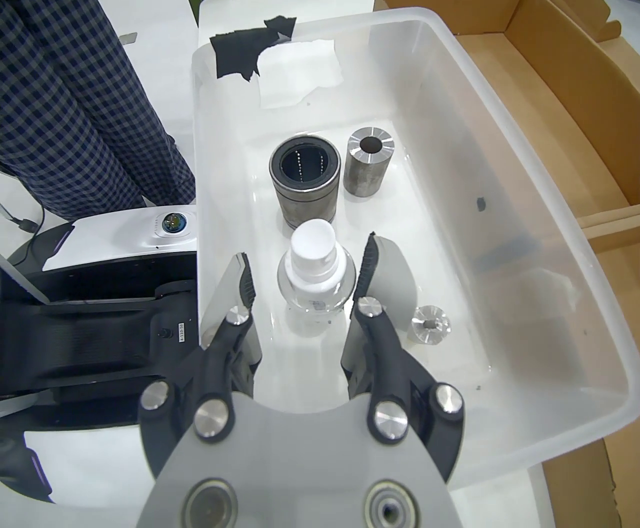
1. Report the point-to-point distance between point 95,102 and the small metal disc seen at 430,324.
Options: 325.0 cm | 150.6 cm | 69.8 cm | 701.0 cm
69.8 cm
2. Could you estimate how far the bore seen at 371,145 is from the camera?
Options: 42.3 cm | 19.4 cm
19.4 cm
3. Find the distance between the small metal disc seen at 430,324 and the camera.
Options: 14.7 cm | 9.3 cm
14.7 cm
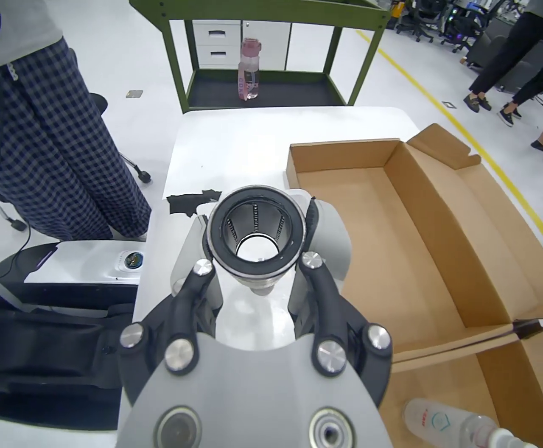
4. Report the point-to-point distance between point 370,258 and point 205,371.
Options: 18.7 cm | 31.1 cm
31.1 cm
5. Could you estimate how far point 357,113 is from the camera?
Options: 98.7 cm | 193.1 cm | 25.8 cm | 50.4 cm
50.4 cm
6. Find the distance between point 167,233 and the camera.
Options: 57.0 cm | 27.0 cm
27.0 cm
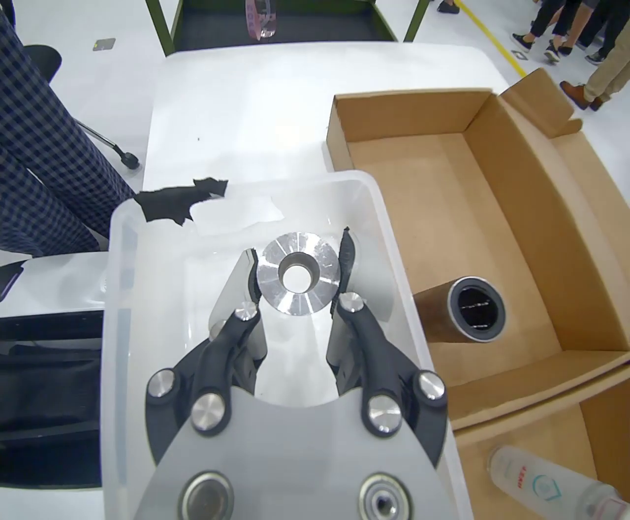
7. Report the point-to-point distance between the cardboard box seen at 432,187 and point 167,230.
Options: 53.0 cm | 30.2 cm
30.2 cm
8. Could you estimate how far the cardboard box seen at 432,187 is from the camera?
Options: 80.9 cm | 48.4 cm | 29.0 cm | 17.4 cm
29.0 cm
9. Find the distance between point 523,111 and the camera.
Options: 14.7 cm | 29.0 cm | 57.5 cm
29.0 cm
